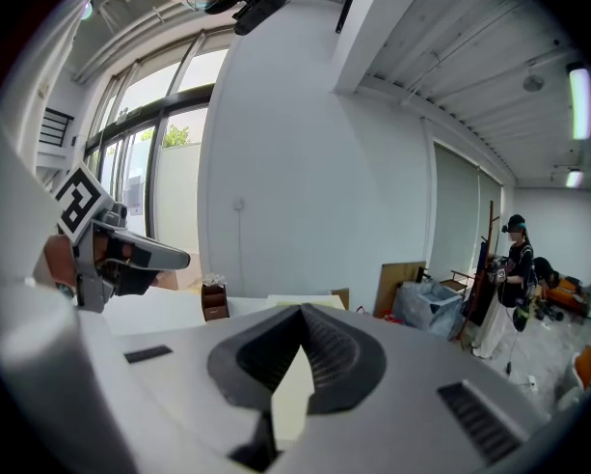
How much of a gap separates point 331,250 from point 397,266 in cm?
78.6

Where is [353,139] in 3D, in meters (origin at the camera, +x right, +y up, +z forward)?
(0.520, 0.877, 1.104)

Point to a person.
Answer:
(516, 267)

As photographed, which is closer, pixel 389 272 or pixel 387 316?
pixel 387 316

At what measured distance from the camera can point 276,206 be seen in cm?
116.0

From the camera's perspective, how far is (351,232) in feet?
4.066

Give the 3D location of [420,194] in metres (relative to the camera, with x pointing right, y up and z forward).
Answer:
(1.355, 0.449, 1.240)

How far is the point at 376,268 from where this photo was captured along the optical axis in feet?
4.344

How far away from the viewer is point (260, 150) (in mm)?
1081

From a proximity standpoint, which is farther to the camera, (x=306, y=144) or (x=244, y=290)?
(x=244, y=290)

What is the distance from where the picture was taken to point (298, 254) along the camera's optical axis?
1.235m

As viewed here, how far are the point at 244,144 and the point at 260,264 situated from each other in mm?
1042

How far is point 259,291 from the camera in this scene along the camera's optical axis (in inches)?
49.88

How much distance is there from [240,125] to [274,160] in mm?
468

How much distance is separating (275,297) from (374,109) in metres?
1.836

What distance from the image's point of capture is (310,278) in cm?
128.1

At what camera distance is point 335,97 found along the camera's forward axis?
1.018 m

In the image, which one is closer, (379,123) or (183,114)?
(379,123)
